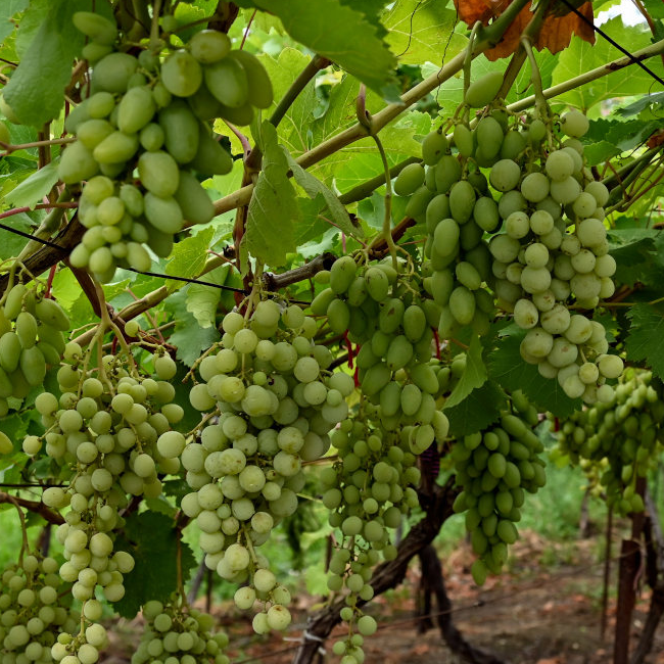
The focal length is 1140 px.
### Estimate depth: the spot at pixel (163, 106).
Its depth is about 68.5 centimeters.

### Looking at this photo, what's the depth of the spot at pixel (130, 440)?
96.2 centimeters or so.

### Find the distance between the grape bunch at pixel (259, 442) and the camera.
Close to 84.8 centimeters.

